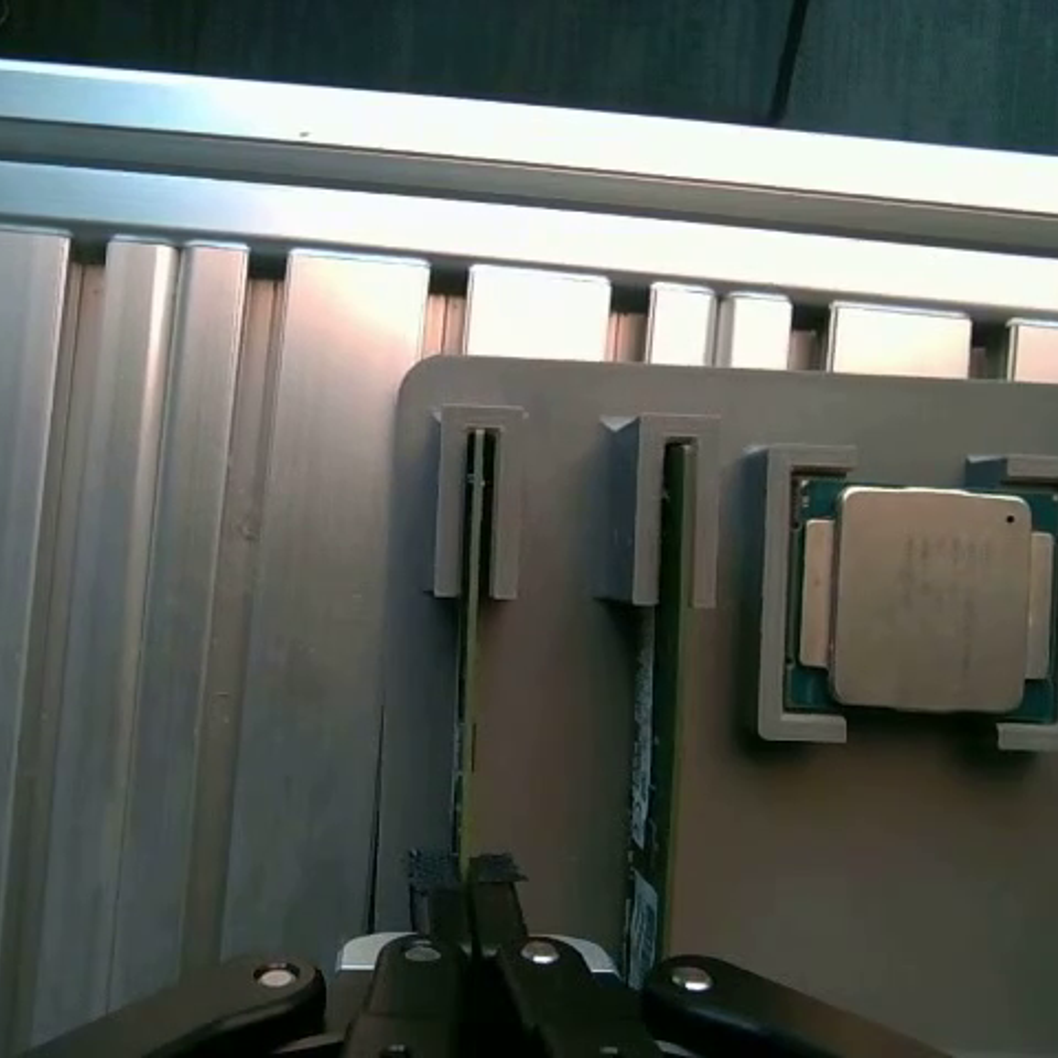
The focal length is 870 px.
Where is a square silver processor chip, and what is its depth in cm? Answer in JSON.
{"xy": [931, 560], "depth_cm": 16.7}
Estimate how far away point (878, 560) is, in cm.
16.7
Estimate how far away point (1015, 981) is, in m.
0.179
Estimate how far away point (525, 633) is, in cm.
18.2
